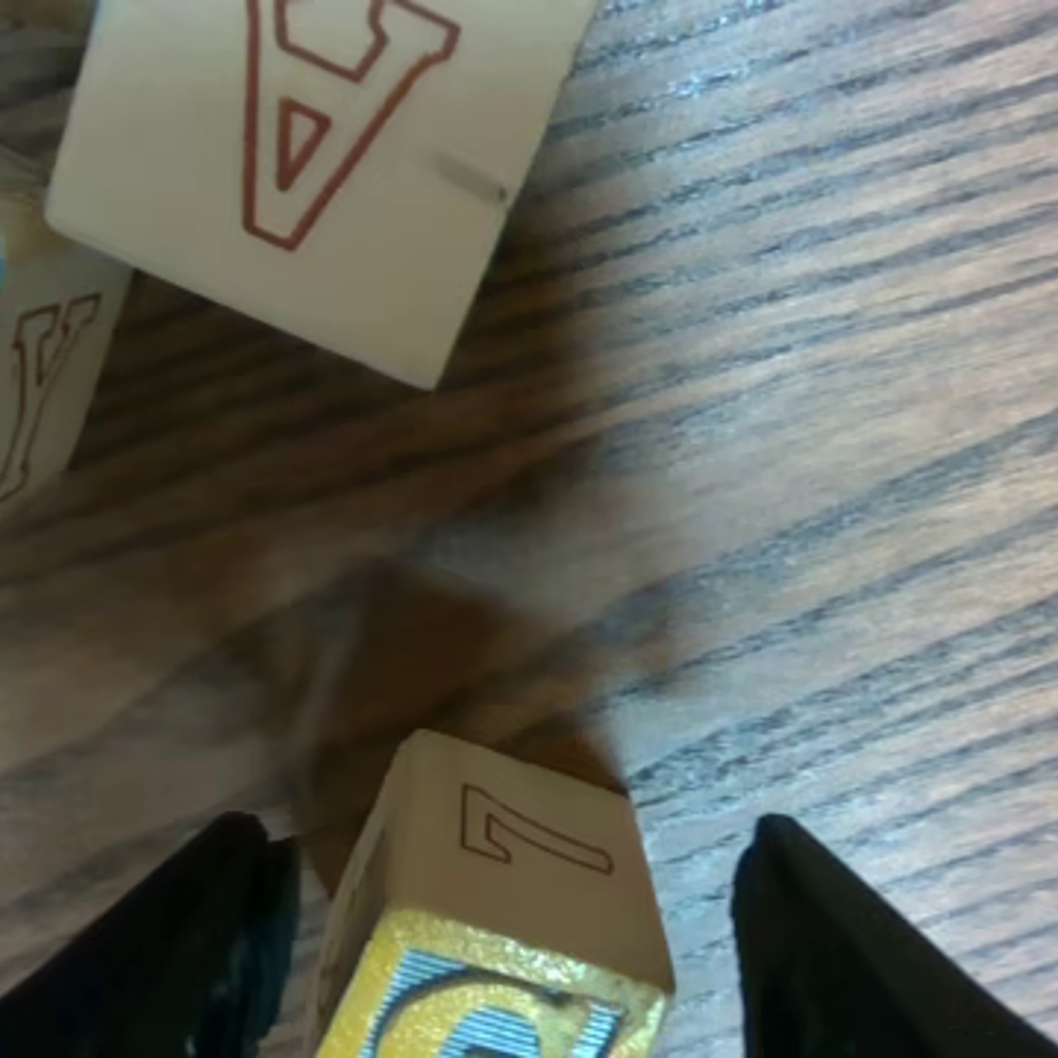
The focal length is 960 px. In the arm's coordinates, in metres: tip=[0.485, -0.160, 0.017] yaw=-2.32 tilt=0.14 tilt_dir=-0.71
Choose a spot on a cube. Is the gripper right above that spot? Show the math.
Cube: at (495, 944)
Spot straight below the gripper: (473, 868)
Gap right in the image ≈ 0.002 m
Gap up in the image ≈ 0.001 m
Image right, in the arm's axes = (cos(yaw), sin(yaw)) = (cos(-2.32), sin(-2.32)) = (-0.681, -0.732)
Image up, in the arm's axes = (-sin(yaw), cos(yaw)) = (0.732, -0.681)
Move = gap right × image right + gap up × image up = 0.002 × (-0.681, -0.732) + 0.001 × (0.732, -0.681) = (-0.001, -0.002) m
New position = tip + move = (0.485, -0.160) + (-0.001, -0.002) = (0.484, -0.162) m
Distance to move = √((-0.001)² + (-0.002)²) = 0.002 m
Lined up (within 0.02 m)? 0.002 < 0.02, so yes
